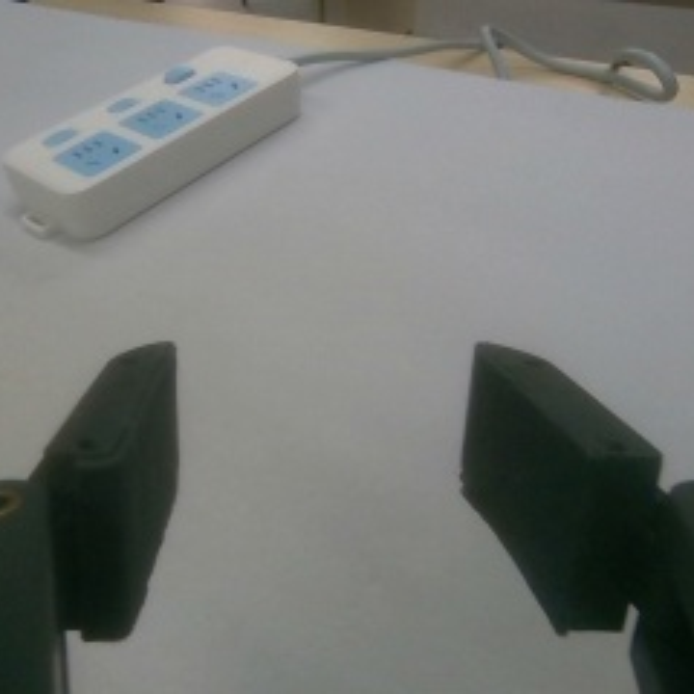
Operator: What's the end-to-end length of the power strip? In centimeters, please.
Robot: 16.9cm
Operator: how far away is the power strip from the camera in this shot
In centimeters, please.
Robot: 31.1cm
